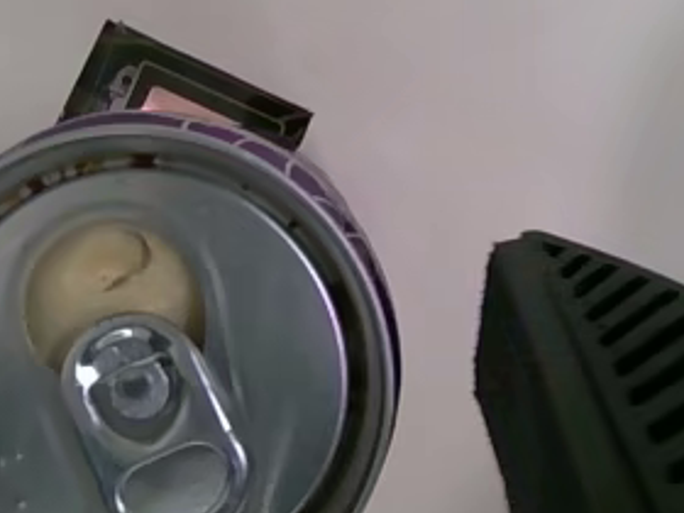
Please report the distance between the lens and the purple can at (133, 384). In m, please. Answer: Roughly 0.102 m from the viewpoint.
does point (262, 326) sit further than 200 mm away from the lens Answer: No
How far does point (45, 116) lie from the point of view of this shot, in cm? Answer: About 24.2 cm.
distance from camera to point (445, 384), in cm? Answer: 25.8 cm or so.
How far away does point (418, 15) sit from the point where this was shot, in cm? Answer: 24.4 cm or so.
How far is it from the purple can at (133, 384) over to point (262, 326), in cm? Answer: Estimated: 1.5 cm.
